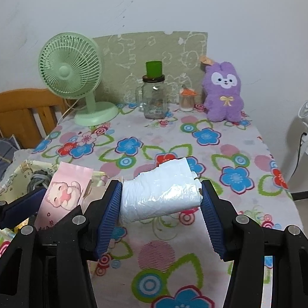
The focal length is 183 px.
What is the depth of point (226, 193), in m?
0.342
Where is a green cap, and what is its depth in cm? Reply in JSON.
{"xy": [154, 69], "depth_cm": 53.1}
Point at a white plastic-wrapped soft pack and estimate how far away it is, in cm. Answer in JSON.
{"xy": [161, 191], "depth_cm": 11.0}
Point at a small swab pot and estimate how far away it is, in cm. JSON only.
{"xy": [187, 101], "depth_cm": 63.1}
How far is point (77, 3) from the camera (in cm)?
50.9
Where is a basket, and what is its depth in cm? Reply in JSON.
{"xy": [23, 169], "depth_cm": 28.3}
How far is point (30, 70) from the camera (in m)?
0.670
